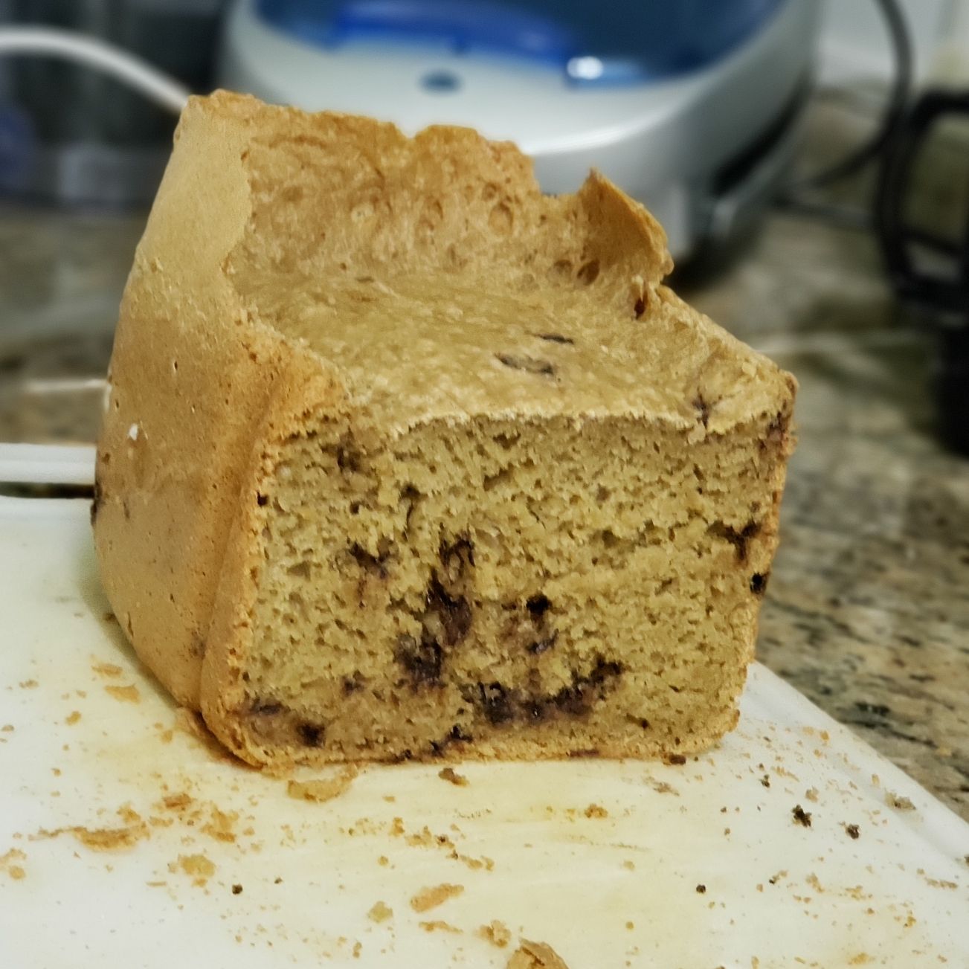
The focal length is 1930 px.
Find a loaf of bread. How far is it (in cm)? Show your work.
Pixel: (426, 456)
Endpoints: (140, 243), (741, 684)
Size in the image = √((741 − 140)² + (684 − 243)²) = 745 px
Actual size ≈ 17.1 cm
Depth = focal length × actual size / size in the image = 1930 × 17.1 / 745 = 44.3 cm
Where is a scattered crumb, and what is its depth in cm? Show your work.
Pixel: (111, 834)
Endpoints: (44, 834), (147, 828)
Size in the image = √((147 − 44)² + (834 − 828)²) = 103 px
Actual size ≈ 2.2 cm
Depth = focal length × actual size / size in the image = 1930 × 2.2 / 103 = 41.2 cm
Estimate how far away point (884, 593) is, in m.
0.58
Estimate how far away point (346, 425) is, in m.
0.41
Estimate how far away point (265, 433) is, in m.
0.41
